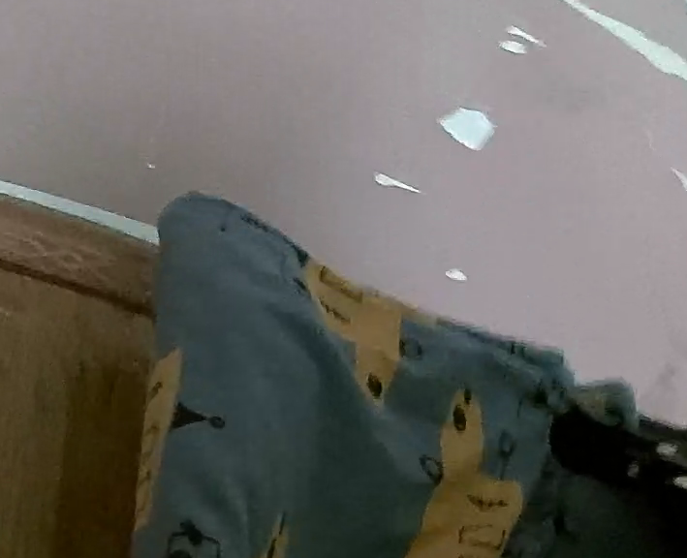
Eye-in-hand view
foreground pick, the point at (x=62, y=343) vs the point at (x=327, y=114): The point at (x=62, y=343).
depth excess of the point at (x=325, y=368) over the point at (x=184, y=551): 5.8 cm.
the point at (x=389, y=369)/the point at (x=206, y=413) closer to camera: The point at (x=206, y=413).
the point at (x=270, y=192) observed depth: 38.3 cm.
